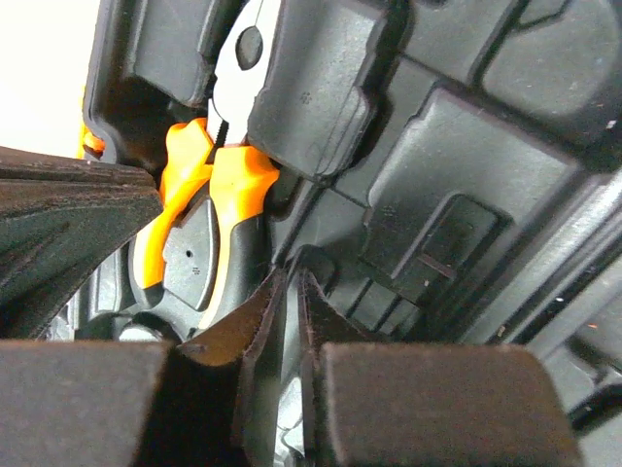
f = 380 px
1. distance camera pixel (75, 397)
No need to be exact.
3 cm
2. Find the depth of pixel (301, 81). No need to be exact.
10 cm
3. Who's farther from the camera here, pixel (503, 61) or pixel (614, 182)?
pixel (503, 61)
4. Range to pixel (399, 17)? No need to be exact.
10 cm
5. What's the z-distance of pixel (426, 340) from the camera? No need to be exact.
12 cm
6. How far apart, point to point, are pixel (399, 17) and pixel (426, 340)? No need to be exact.
9 cm
